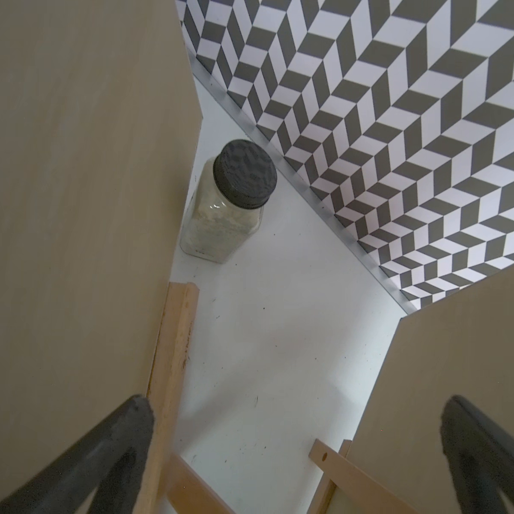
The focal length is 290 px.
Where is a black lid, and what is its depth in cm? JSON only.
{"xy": [243, 166], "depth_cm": 21.8}
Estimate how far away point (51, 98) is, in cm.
9.8
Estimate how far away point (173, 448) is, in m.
0.246
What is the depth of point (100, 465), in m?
0.071
